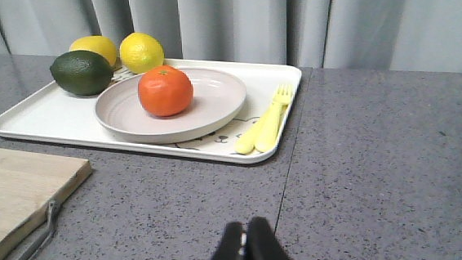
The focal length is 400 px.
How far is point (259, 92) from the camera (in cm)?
59.2
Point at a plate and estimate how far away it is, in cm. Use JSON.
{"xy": [219, 92], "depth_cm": 58.6}
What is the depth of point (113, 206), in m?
0.392
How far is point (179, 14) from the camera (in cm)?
73.1
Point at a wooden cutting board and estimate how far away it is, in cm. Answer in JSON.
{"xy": [24, 180], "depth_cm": 41.1}
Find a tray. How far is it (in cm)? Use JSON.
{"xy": [51, 116], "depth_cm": 56.1}
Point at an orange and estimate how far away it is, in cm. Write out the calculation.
Position in the image: (166, 90)
Edge pixels: (140, 103), (188, 79)
Span in pixels = √((188 - 140)² + (103 - 79)²) = 54 px
True span ≈ 6.9 cm
Distance from the camera = focal length · true span / span in pixels = 400 · 6.9 / 54 = 51.1 cm
